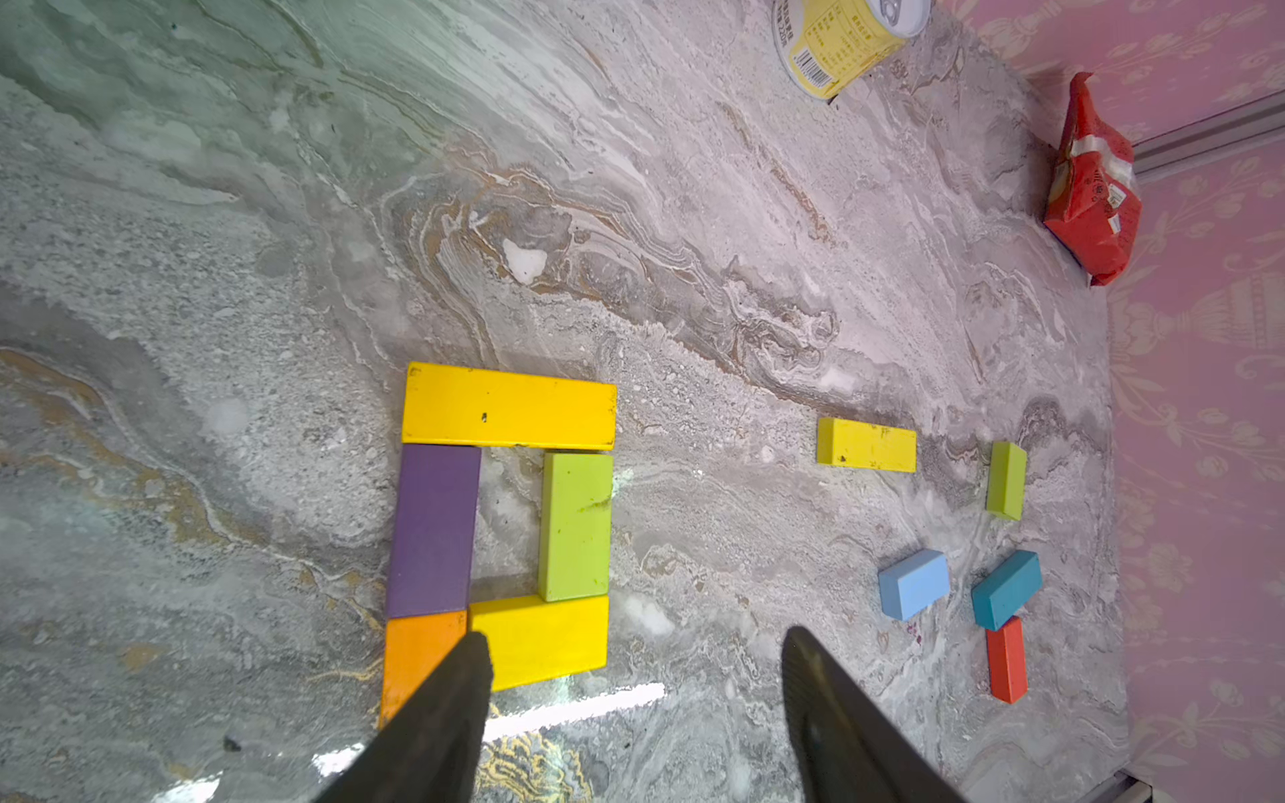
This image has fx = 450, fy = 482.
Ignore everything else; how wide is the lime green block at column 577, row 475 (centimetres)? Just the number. 3.2
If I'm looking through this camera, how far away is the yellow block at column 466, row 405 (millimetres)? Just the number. 183
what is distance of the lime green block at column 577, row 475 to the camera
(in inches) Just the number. 8.1
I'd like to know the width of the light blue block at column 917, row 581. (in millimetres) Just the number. 36
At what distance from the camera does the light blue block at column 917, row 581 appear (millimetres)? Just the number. 321
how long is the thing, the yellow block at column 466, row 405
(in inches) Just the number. 3.5
